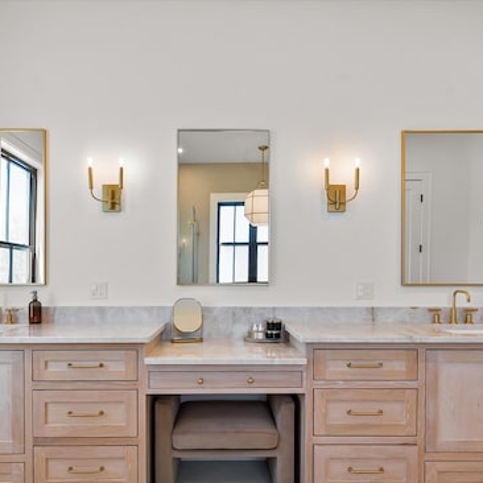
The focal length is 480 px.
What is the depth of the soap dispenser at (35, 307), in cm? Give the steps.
Opposite edges: (34, 290), (35, 324)
Real size ≈ 19.5 cm
Size in the image = √((35 - 34)² + (324 - 290)²) = 34 px
Depth = focal length × real size / size in the image = 480 × 19.5 / 34 = 275.3 cm
